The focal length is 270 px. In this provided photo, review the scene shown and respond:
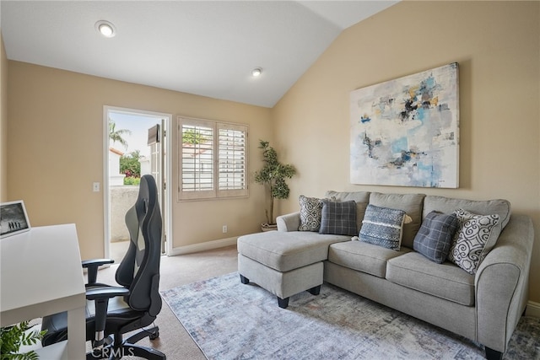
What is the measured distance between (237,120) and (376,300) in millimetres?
3334

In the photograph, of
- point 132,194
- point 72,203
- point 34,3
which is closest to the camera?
point 34,3

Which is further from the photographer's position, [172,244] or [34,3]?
[172,244]

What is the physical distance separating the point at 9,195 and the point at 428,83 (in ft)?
14.8

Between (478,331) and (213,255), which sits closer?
(478,331)

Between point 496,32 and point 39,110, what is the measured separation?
4627 mm

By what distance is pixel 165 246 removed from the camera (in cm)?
392

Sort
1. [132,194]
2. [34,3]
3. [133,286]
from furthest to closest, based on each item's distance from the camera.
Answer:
[132,194]
[34,3]
[133,286]

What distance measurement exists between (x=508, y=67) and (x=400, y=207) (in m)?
1.54

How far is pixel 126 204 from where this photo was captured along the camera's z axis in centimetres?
510

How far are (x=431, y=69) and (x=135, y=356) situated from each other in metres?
3.55

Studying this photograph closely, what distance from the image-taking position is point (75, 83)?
3119 mm

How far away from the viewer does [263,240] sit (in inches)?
106

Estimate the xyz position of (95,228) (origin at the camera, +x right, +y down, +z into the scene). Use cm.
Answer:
(-213, 59, 326)

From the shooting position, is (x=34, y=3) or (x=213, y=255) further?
(x=213, y=255)

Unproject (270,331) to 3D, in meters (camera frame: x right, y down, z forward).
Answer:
(0.00, 1.15, 2.03)

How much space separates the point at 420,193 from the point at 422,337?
1487mm

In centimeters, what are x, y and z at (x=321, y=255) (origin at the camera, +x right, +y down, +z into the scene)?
(50, 73, 261)

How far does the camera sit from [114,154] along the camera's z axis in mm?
6957

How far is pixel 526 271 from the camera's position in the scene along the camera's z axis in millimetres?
1913

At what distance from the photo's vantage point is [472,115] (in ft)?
8.41

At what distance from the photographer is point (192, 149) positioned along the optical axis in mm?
3998

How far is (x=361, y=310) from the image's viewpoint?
2.32 meters
